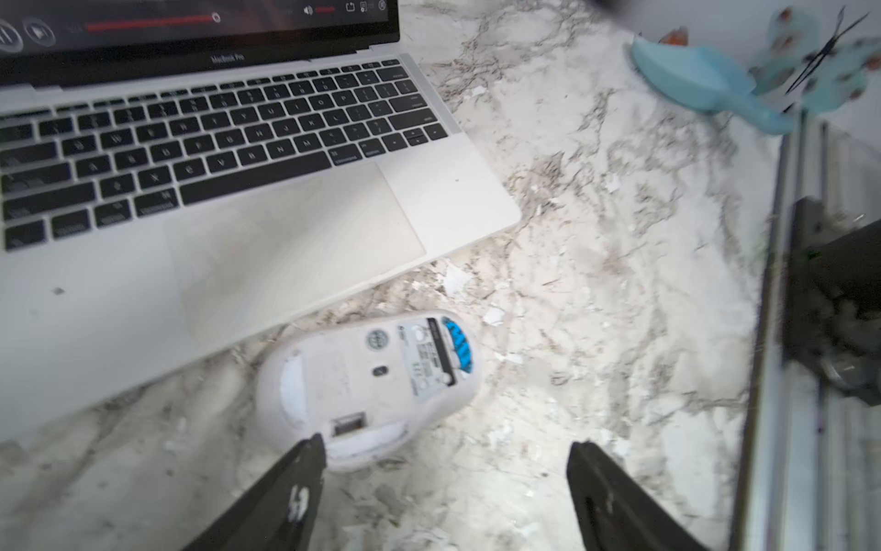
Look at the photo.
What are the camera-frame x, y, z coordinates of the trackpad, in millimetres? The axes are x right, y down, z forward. -107, -16, 191
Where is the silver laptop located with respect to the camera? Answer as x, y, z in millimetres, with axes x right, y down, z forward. -141, -77, 213
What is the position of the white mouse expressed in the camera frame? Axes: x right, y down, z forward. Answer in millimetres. -37, 44, 143
